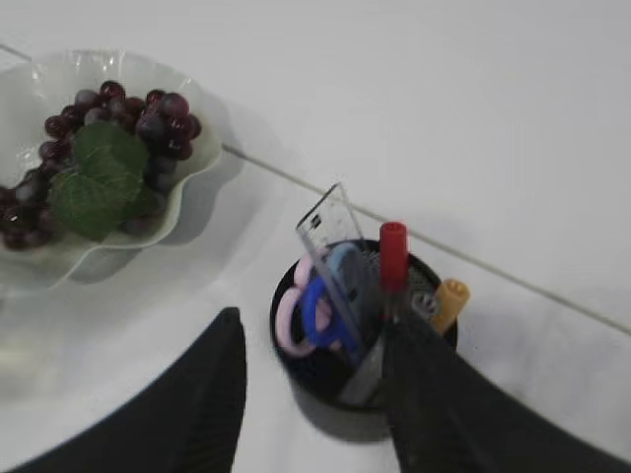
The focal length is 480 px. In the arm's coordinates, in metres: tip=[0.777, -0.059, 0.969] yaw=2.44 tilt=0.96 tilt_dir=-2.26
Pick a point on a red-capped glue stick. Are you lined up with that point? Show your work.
Red-capped glue stick: at (391, 255)
Where the gripper would land if lowered straight down: (314, 394)
Gap right in the picture ≈ 0.033 m
Gap up in the picture ≈ 0.050 m
Picture right, in the arm's axes = (cos(yaw), sin(yaw)) = (cos(2.44), sin(2.44)) = (-0.764, 0.645)
Picture up, in the arm's axes = (-sin(yaw), cos(yaw)) = (-0.645, -0.764)
Move = gap right * picture right + gap up * picture up = 0.033 * (-0.764, 0.645) + 0.050 * (-0.645, -0.764) = (-0.057, -0.017) m
Goal = tip + move = (0.777, -0.059) + (-0.057, -0.017) = (0.720, -0.076) m
Distance to move = sqrt((-0.057)^2 + (-0.017)^2) = 0.059 m
Lined up (within 0.02 m)? 0.059 >= 0.02, so no
